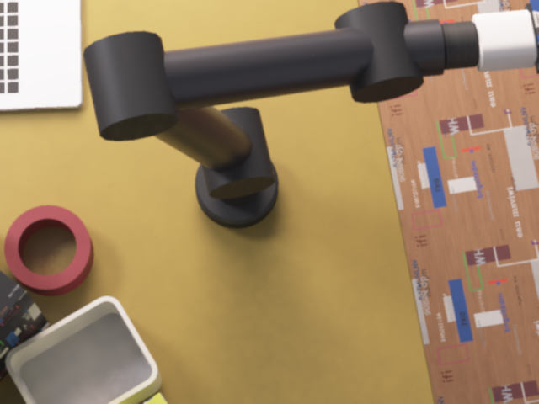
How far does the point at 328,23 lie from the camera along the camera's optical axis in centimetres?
240.4

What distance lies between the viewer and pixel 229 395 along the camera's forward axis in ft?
7.486

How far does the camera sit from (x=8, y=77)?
2372mm

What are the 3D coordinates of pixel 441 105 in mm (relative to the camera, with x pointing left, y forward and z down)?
(-306, 3133, -171)

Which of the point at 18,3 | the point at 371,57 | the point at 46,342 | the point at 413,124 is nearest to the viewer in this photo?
the point at 371,57

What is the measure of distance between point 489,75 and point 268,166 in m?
1.089

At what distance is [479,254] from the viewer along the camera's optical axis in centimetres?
306.8

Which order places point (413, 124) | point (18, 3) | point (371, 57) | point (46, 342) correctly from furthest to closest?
point (413, 124), point (18, 3), point (46, 342), point (371, 57)

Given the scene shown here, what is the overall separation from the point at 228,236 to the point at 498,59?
0.511 metres

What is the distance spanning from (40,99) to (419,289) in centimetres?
93.6

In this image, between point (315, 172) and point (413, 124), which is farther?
point (413, 124)

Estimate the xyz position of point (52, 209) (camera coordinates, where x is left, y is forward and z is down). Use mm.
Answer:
(281, 2292, 9)

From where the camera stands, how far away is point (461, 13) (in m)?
3.175

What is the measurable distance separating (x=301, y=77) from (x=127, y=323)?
1.539 ft

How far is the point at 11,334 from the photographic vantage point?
216.4cm

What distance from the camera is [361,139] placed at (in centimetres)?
236.4

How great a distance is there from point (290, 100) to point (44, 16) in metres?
0.353

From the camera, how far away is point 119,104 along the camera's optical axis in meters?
1.795

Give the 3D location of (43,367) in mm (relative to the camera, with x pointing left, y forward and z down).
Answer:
(293, 2288, 214)

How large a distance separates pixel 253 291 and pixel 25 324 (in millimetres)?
310

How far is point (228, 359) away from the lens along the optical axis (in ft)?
7.522

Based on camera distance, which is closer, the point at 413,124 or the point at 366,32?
the point at 366,32

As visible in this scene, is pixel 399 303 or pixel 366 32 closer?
pixel 366 32
